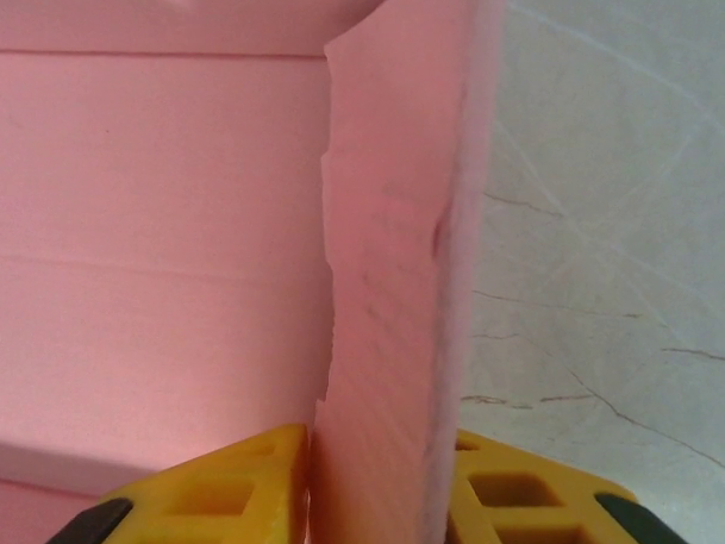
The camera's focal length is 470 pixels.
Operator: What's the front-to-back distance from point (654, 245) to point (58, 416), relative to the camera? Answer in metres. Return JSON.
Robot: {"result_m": 0.026}
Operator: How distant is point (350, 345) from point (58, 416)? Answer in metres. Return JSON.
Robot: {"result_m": 0.076}
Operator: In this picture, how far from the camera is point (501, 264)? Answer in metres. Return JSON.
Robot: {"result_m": 0.088}
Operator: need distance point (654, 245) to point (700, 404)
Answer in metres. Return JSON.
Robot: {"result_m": 0.033}
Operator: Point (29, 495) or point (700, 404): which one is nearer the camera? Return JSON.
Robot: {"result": "point (700, 404)"}
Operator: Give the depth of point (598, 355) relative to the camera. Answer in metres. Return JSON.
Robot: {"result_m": 0.090}
